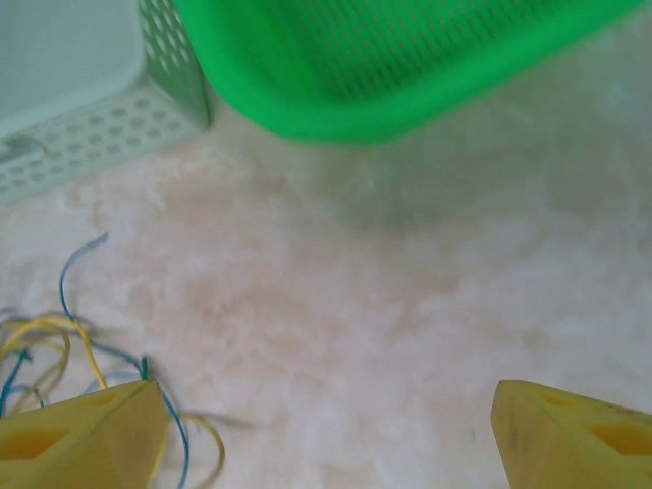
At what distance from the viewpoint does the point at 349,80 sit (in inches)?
9.49

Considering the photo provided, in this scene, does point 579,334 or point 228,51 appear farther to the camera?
point 579,334

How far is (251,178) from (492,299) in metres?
0.159

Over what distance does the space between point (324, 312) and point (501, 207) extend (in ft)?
0.375

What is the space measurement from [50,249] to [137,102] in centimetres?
14.3

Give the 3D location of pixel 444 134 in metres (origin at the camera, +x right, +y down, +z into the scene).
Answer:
(0.068, -0.066, 0.231)

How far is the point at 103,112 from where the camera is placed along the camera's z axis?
8.32 inches

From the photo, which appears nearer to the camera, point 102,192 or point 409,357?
point 409,357

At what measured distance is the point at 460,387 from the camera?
8.21 inches

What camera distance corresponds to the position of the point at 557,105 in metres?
0.219

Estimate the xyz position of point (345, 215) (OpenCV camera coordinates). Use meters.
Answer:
(0.012, -0.020, 0.237)

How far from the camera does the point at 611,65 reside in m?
0.216

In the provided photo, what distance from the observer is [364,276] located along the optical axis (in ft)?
0.751

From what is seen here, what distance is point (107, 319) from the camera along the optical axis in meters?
0.262

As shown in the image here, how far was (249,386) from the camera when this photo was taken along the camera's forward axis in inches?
9.21

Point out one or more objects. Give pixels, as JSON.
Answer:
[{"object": "cables", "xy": [61, 345]}]

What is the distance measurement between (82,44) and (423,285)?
1.006ft

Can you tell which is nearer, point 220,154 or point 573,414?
point 573,414
